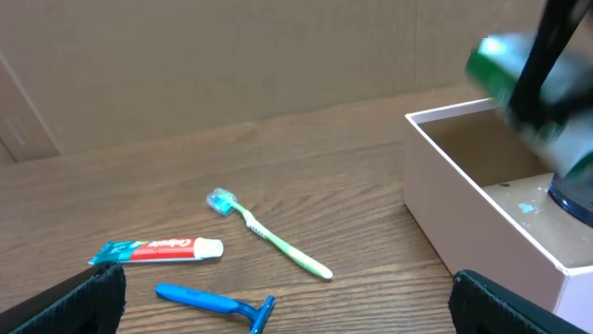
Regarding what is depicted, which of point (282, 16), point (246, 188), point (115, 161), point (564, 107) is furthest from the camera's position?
point (115, 161)

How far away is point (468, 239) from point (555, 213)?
0.467 ft

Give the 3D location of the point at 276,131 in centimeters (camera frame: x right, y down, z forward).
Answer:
(-3.4, -6.0, 56.8)

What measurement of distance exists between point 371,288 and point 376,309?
20 mm

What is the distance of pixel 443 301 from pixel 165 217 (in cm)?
31.4

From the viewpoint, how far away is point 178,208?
428 mm

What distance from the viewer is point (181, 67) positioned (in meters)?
0.559

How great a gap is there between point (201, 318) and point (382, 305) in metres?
0.150

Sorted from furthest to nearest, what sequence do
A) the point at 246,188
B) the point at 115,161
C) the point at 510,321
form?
the point at 115,161
the point at 246,188
the point at 510,321

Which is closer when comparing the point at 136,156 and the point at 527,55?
the point at 527,55

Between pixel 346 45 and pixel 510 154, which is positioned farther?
pixel 346 45

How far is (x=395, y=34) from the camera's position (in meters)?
0.559

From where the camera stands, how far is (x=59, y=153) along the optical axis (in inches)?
24.71

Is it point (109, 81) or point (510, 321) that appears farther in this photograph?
point (109, 81)

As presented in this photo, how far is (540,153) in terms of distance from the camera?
18.5 centimetres

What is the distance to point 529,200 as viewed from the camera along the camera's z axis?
339 mm

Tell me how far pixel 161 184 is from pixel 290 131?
21.5cm

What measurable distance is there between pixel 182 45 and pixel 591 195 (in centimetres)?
54.3

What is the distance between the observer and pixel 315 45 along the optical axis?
1.833 feet

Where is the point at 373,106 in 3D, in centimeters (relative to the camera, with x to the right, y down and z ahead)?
(13.1, -10.3, 58.6)

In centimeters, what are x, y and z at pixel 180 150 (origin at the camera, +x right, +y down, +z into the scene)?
(-19.4, -2.8, 56.6)

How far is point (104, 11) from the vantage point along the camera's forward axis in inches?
19.78

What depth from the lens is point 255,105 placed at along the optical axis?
607 mm
